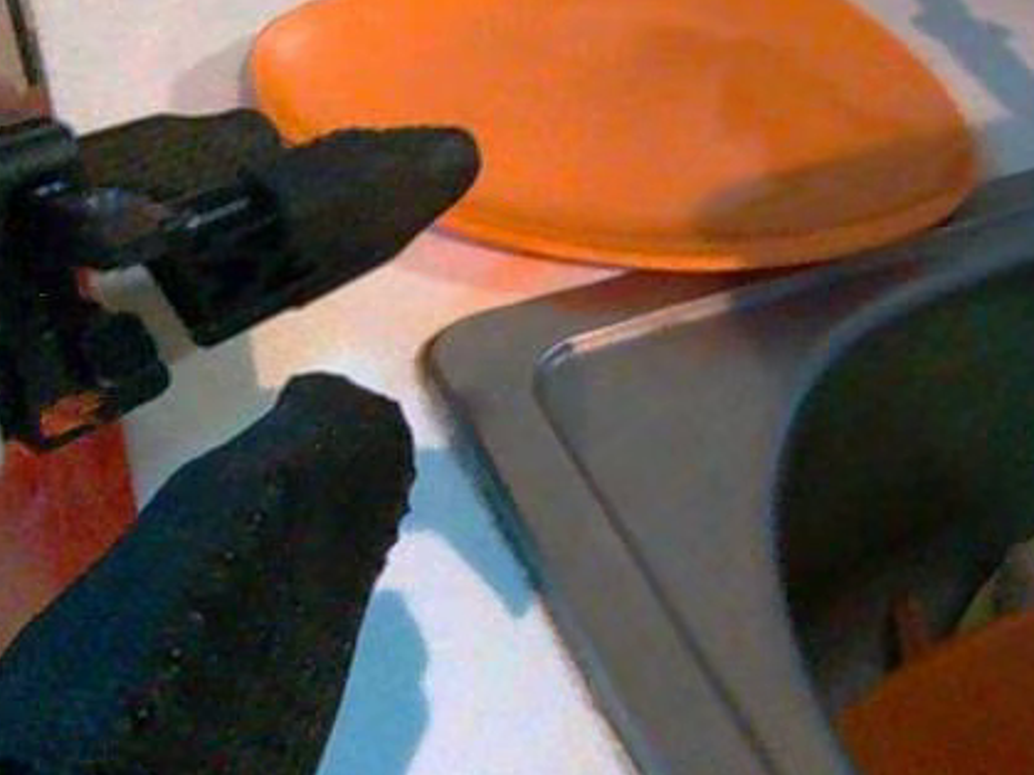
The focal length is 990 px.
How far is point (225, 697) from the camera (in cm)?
6.7
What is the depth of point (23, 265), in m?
0.140
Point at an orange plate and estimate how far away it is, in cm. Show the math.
Position in the image: (679, 104)
Edge pixels: (260, 99), (948, 99)
Span in pixels = 948 - 260 = 688 px
Actual span ≈ 22.7 cm
Depth = focal length × actual span / span in pixels = 990 × 22.7 / 688 = 32.7 cm
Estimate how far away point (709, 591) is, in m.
0.200
